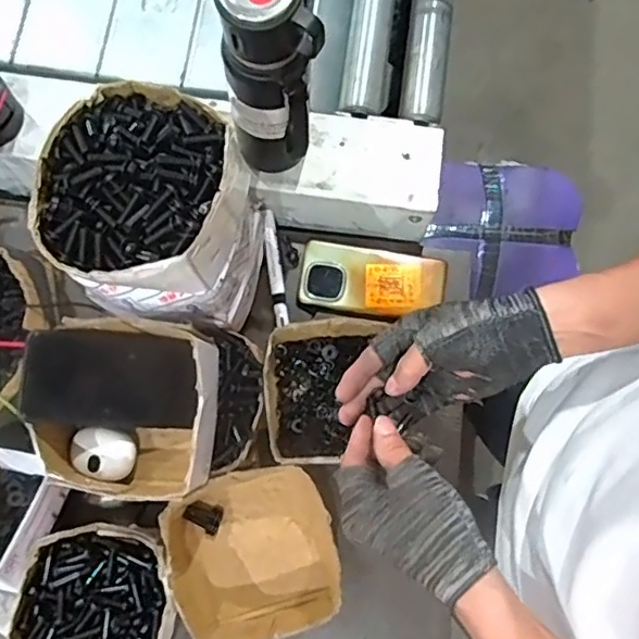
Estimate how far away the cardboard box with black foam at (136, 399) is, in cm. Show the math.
Opposite edges: (18, 408), (217, 408)
Real size across the view ≈ 18.3 cm
Size in the image = 217 − 18 = 199 px
Focal length ≈ 620 px
Depth = focal length × real size ÷ size in the image = 620 × 18.3 ÷ 199 = 57.0 cm
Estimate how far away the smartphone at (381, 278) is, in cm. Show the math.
Opposite edges: (301, 272), (443, 293)
Real size across the view ≈ 16.5 cm
Size in the image = √((443 − 301)² + (293 − 272)²) = 144 px
Depth = focal length × real size ÷ size in the image = 620 × 16.5 ÷ 144 = 71.0 cm
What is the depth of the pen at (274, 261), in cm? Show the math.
Opposite edges: (266, 209), (283, 326)
Real size across the view ≈ 13.5 cm
Size in the image = √((283 − 266)² + (326 − 209)²) = 118 px
Depth = focal length × real size ÷ size in the image = 620 × 13.5 ÷ 118 = 70.9 cm
